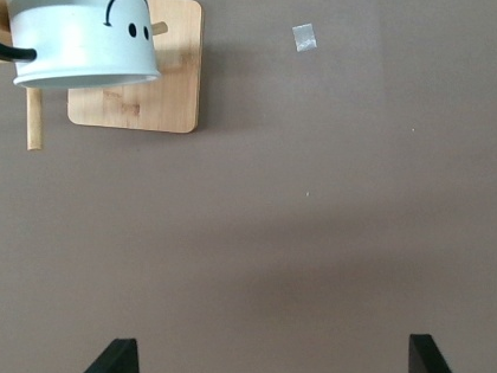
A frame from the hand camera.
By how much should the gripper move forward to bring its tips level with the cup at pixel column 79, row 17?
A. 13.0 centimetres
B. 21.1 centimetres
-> A. 13.0 centimetres
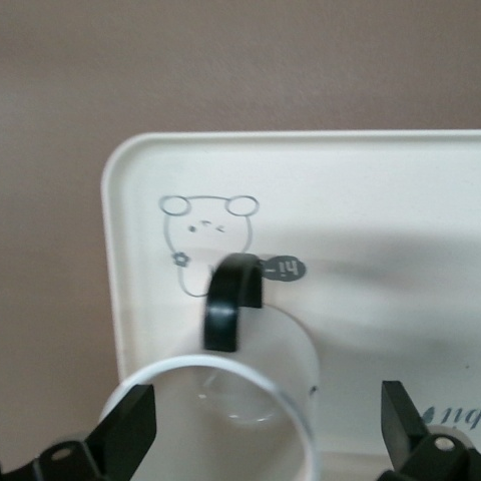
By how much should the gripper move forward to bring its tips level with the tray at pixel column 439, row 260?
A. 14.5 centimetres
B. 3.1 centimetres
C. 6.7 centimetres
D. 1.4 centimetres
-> C. 6.7 centimetres
